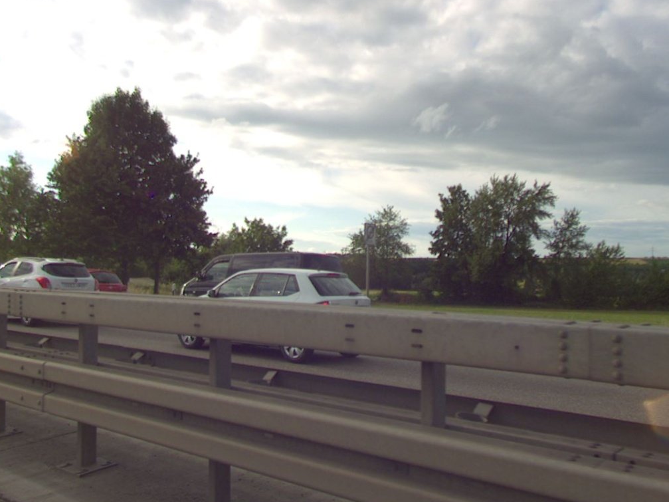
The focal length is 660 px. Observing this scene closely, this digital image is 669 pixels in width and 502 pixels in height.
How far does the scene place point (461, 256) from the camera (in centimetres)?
7841

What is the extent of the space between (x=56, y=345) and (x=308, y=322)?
4980mm

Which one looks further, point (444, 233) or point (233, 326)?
point (444, 233)

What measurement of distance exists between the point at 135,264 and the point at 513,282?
44.3 meters

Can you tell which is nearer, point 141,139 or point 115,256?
point 115,256

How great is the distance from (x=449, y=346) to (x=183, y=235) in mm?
23599

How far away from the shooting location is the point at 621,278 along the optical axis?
243 ft

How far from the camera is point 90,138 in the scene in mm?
35699

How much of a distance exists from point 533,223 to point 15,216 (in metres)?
54.7

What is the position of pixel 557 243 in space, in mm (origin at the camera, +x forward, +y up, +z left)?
(75173, 838, -24322)

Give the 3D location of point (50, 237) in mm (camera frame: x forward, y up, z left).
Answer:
(33589, 693, 14858)

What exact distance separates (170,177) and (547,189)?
49.1m

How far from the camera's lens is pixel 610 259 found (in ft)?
247

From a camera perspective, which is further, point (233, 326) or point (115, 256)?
point (115, 256)

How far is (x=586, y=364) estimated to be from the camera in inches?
471

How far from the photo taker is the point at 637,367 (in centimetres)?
1165

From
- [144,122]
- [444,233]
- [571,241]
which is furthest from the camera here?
[444,233]

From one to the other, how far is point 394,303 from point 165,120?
3852 cm

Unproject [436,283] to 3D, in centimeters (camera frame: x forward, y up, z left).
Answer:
(7818, -368, -1162)

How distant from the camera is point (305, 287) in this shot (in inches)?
458

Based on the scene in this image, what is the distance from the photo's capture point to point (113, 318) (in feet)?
67.2

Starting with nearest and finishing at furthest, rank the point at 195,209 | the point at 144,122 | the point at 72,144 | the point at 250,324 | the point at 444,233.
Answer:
the point at 250,324 < the point at 72,144 < the point at 144,122 < the point at 195,209 < the point at 444,233

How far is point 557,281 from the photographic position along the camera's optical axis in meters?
77.0
